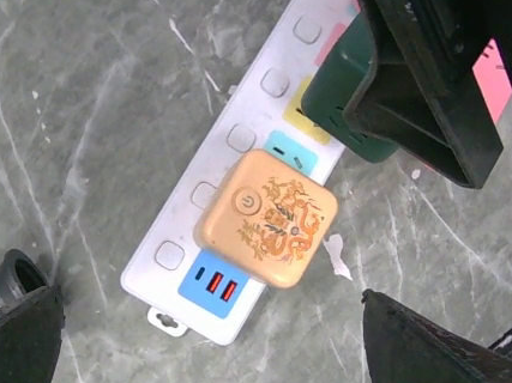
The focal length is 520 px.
[INFO] the dark green plug left/right of gripper: right
[INFO] jaw tip to the white power strip located at 260,123 distance (cm): 19.5
[INFO] the dark green plug forward separation from fingertips along the tool axis (cm): 13.7
